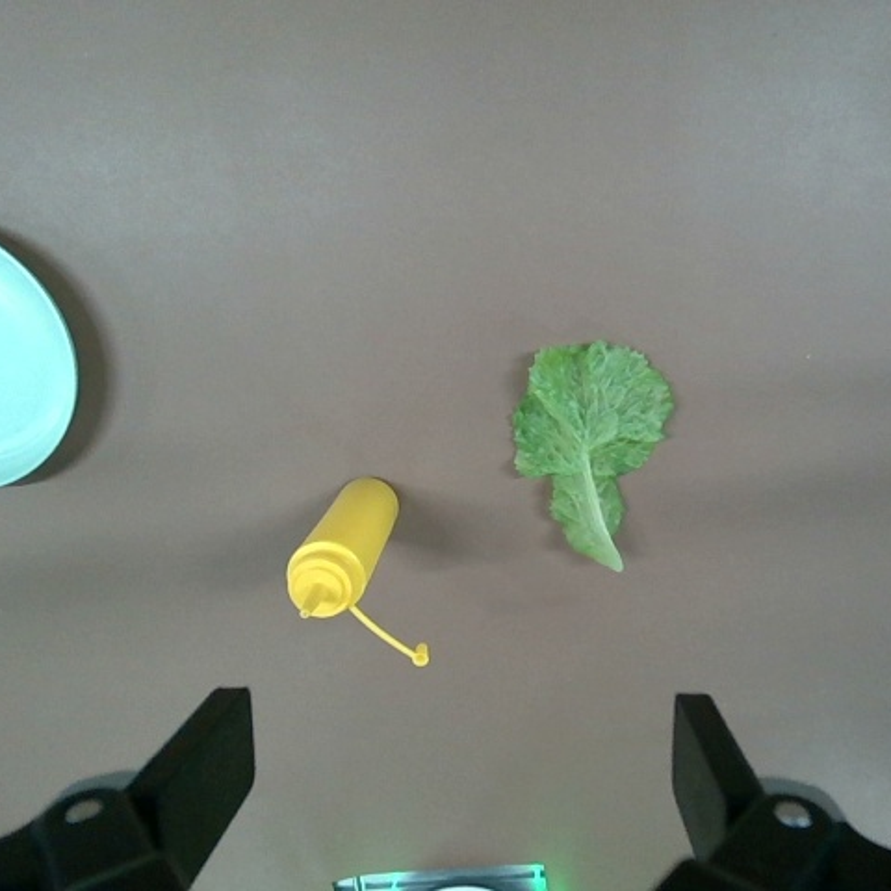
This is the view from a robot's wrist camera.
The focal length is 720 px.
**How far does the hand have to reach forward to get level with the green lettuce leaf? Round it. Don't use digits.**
thirty-seven centimetres

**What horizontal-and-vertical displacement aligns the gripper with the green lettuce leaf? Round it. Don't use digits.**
right by seven centimetres; up by four centimetres

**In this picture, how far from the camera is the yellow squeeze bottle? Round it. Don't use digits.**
forty-two centimetres

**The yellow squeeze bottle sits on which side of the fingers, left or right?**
left

